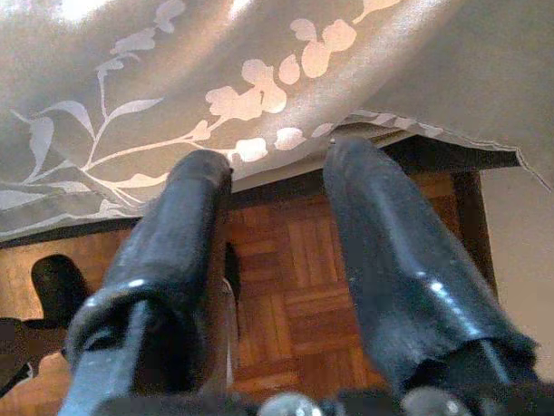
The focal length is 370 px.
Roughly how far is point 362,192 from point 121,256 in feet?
0.15

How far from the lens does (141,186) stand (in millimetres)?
207

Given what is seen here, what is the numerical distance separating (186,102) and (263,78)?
0.131 feet

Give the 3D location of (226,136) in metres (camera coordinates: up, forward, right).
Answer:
(0.038, 0.196, -0.027)

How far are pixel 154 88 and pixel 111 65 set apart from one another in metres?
0.02

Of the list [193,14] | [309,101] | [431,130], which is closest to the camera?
[193,14]

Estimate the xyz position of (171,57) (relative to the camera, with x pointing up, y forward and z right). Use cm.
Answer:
(6.6, 15.8, -4.6)

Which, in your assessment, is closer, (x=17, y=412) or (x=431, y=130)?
(x=431, y=130)

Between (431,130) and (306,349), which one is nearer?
(431,130)

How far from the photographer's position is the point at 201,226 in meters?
0.06

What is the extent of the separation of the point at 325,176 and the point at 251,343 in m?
0.69

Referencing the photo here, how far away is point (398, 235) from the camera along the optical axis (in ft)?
0.20

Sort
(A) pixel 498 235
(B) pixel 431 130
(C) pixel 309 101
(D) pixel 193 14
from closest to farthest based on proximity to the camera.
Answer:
(D) pixel 193 14
(C) pixel 309 101
(B) pixel 431 130
(A) pixel 498 235

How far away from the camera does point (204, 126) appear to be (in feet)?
0.63

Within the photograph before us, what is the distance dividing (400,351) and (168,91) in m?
0.15

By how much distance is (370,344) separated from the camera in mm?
68

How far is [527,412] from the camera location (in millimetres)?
51

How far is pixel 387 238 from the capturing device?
0.202 feet

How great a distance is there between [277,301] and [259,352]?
4.29 inches

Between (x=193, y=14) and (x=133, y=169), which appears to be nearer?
(x=193, y=14)

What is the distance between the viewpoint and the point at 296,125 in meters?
0.19

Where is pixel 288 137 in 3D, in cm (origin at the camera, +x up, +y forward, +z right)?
(3.8, 19.6, 0.6)

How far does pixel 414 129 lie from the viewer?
24.2cm
